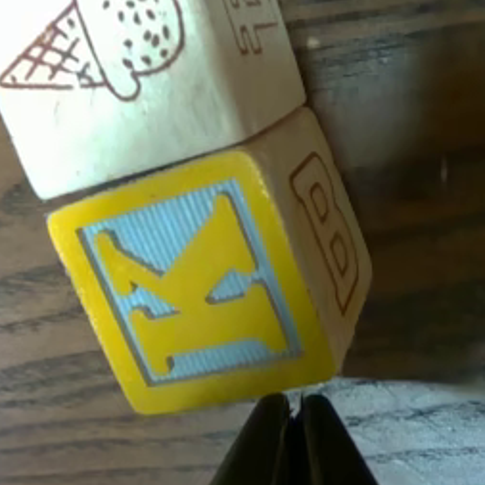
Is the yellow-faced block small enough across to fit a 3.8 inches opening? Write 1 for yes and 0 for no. 1
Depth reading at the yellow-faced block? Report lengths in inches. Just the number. 3
